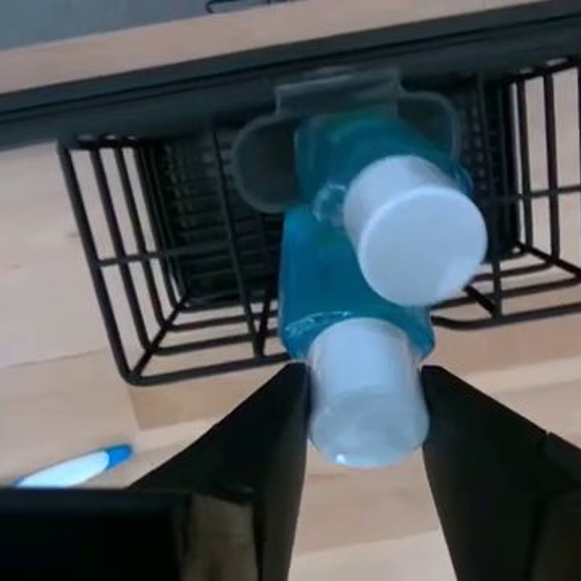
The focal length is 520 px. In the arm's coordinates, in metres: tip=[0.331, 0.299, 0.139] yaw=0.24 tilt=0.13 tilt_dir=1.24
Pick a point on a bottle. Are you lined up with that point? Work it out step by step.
Bottle: at (360, 338)
Spot straight below the gripper: (361, 386)
Error right in the image ≈ -0.001 m
Error up in the image ≈ 0.013 m
Image right, in the arm's axes = (cos(yaw), sin(yaw)) = (cos(0.24), sin(0.24)) = (0.971, 0.238)
Image up, in the arm's axes = (-sin(yaw), cos(yaw)) = (-0.238, 0.971)
Move = error right · image right + error up · image up = -0.001 · (0.971, 0.238) + 0.013 · (-0.238, 0.971) = (-0.004, 0.012) m
Goal = tip + move = (0.331, 0.299) + (-0.004, 0.012) = (0.327, 0.311) m
Length of the move = √((-0.004)² + 0.012²) = 0.013 m
Lined up (within 0.02 m)? 0.013 < 0.02, so yes
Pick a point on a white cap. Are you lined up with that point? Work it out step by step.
White cap: at (413, 223)
Spot straight below the gripper: (361, 386)
Error right in the image ≈ 0.006 m
Error up in the image ≈ 0.036 m
Image right, in the arm's axes = (cos(yaw), sin(yaw)) = (cos(0.24), sin(0.24)) = (0.971, 0.238)
Image up, in the arm's axes = (-sin(yaw), cos(yaw)) = (-0.238, 0.971)
Move = error right · image right + error up · image up = 0.006 · (0.971, 0.238) + 0.036 · (-0.238, 0.971) = (-0.003, 0.036) m
Goal = tip + move = (0.331, 0.299) + (-0.003, 0.036) = (0.328, 0.335) m
Length of the move = √((-0.003)² + 0.036²) = 0.036 m
Lined up (within 0.02 m)? 0.036 ≥ 0.02, so no
